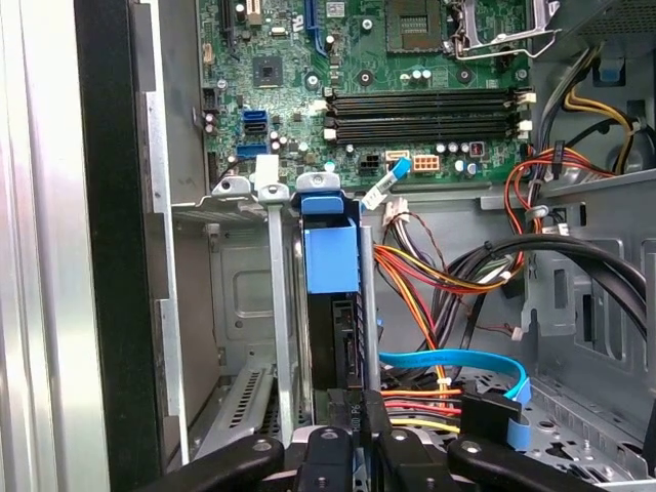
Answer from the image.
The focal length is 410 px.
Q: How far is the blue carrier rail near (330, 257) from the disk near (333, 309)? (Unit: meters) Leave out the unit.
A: 0.022
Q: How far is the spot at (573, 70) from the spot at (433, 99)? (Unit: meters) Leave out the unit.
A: 0.104
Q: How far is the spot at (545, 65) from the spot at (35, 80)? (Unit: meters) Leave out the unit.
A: 0.395
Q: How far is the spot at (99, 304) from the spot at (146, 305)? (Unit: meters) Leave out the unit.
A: 0.016
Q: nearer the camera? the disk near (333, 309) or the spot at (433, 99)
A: disk near (333, 309)
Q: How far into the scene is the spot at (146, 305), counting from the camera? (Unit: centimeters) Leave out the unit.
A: 14.4
